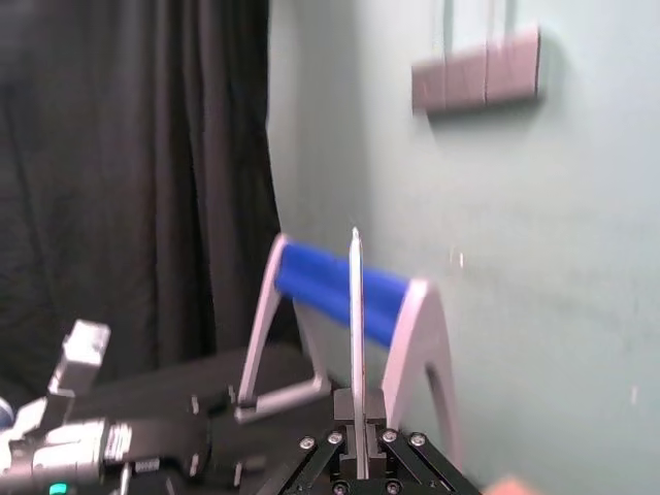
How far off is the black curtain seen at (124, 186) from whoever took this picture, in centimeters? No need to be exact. 108 centimeters.
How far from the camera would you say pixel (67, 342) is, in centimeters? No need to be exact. 31 centimeters.
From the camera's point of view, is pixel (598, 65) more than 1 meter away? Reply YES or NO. NO.
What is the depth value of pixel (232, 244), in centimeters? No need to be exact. 95 centimeters.
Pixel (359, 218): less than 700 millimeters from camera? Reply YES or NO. NO.
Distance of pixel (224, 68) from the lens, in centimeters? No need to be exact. 93 centimeters.
